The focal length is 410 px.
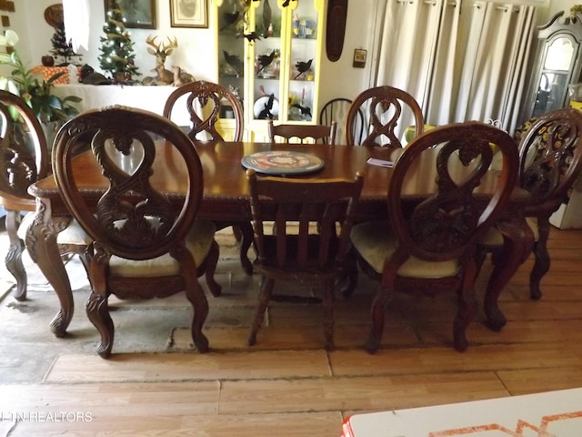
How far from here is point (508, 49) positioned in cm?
399

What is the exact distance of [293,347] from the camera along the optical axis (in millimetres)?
1831

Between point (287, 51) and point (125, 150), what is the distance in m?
2.68

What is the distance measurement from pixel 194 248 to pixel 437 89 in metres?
3.35

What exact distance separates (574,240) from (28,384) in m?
3.45

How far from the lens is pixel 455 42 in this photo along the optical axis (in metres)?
3.89

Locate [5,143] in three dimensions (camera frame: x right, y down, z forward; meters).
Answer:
(-1.27, -0.33, 1.83)

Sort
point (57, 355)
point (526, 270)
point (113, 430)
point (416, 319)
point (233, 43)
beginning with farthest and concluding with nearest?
1. point (233, 43)
2. point (526, 270)
3. point (416, 319)
4. point (57, 355)
5. point (113, 430)

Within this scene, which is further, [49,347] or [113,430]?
[49,347]

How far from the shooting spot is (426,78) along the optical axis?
3.99 m

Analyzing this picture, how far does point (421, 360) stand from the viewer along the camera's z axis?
179 cm

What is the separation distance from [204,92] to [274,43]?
1.56 meters

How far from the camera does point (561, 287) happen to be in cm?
243

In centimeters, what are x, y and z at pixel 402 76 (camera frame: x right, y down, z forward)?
(108, -137, 397)

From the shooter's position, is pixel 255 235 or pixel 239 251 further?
pixel 239 251

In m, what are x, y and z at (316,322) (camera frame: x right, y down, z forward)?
(0.13, 0.51, 2.01)

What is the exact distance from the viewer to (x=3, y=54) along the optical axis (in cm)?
269

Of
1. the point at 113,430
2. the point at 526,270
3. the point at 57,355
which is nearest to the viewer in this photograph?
the point at 113,430

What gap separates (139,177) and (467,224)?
1.22 meters

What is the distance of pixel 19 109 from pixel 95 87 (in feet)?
5.61

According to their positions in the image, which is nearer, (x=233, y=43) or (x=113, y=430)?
(x=113, y=430)

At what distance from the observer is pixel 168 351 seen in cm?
177

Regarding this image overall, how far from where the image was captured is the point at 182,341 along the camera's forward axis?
183 cm
